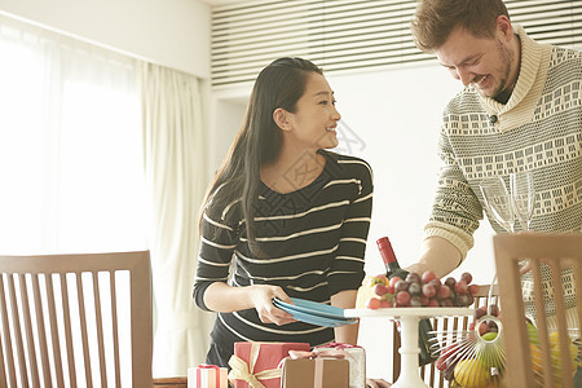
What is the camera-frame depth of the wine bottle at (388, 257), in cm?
135.2
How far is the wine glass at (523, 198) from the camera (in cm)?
131.2
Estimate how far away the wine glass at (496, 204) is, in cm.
131.4
